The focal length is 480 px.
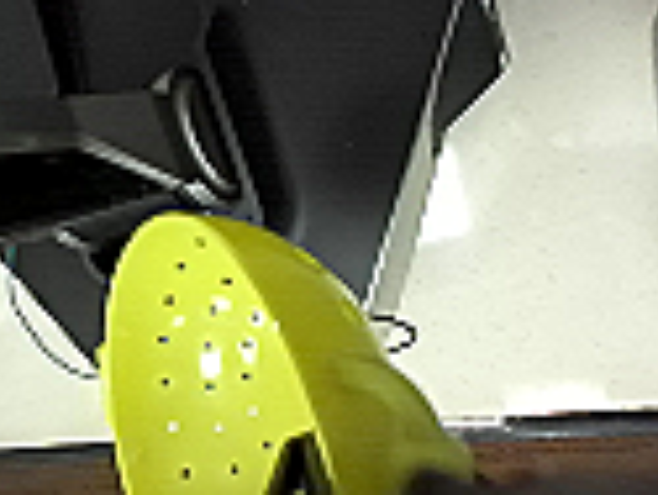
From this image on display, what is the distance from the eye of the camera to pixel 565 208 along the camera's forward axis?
2.262 ft

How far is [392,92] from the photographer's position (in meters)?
0.404

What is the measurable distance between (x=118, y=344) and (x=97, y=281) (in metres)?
0.372

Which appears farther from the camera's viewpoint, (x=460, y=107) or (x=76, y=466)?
(x=76, y=466)

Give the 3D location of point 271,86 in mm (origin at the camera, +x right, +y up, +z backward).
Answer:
(-53, 146, -429)

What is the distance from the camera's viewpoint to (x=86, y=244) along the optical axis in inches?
17.33

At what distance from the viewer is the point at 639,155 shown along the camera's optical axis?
2.155 feet

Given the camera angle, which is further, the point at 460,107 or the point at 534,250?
the point at 534,250

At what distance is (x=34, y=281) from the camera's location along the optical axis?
56.2 centimetres

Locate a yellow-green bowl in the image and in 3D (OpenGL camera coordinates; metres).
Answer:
(239, 376), at (-0.039, -0.056, -0.203)

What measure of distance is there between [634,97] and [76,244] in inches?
27.25

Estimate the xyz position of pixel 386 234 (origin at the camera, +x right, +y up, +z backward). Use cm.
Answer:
(5.0, 1.1, -42.0)

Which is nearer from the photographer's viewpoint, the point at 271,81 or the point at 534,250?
the point at 271,81

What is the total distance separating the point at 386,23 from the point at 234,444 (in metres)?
0.347

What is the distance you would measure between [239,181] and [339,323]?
0.930 feet

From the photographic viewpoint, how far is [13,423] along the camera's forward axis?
1.117 metres

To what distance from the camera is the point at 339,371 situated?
0.136 metres

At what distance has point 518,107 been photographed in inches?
26.46
